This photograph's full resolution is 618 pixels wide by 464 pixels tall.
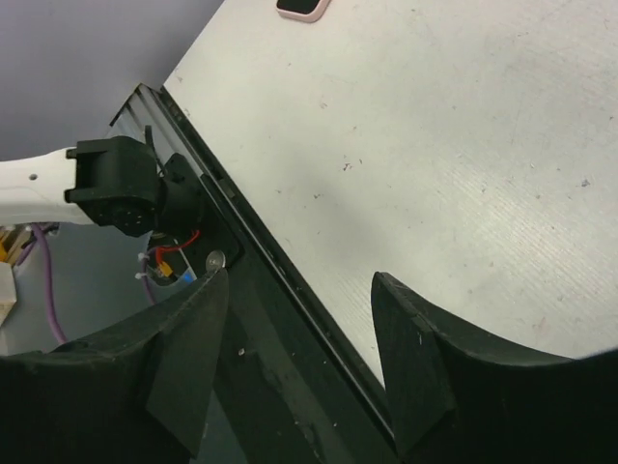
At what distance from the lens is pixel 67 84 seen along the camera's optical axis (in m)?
0.569

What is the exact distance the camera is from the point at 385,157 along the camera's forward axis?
0.364 meters

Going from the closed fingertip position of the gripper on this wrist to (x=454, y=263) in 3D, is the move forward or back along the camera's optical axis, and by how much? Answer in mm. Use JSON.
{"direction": "forward", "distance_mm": 161}

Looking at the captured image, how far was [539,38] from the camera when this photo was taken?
12.36 inches

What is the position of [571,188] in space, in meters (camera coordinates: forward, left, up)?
(0.278, -0.196, 0.032)

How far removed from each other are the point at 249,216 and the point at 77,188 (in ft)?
0.571

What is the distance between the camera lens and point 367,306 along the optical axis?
341 mm

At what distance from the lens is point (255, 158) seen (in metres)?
0.456

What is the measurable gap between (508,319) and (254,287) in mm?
244

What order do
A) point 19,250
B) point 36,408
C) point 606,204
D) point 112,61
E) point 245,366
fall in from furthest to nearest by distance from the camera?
point 19,250
point 112,61
point 245,366
point 606,204
point 36,408

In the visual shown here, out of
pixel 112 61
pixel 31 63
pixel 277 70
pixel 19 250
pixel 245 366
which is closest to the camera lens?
pixel 245 366

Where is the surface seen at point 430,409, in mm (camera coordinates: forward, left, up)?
(79, -26, -38)

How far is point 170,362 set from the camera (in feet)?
0.274

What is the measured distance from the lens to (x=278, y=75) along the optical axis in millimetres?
466

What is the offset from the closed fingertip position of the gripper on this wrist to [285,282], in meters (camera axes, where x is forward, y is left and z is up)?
(0.245, 0.019, -0.035)

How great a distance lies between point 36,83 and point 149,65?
6.40 inches

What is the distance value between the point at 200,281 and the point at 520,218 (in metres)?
0.261

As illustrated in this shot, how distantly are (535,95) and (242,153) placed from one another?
1.023ft

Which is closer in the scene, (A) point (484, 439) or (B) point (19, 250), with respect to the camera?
(A) point (484, 439)

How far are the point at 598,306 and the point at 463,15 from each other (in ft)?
0.910

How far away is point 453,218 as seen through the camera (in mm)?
318

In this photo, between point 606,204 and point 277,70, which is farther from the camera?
point 277,70

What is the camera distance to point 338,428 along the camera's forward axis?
0.328 m

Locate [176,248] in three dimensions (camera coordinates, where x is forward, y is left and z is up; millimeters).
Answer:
(475, 163, -23)

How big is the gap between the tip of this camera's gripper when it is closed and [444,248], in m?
0.205

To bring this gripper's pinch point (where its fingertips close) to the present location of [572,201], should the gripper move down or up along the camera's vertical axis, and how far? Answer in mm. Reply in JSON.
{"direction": "up", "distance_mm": 40}

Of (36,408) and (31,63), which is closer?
(36,408)
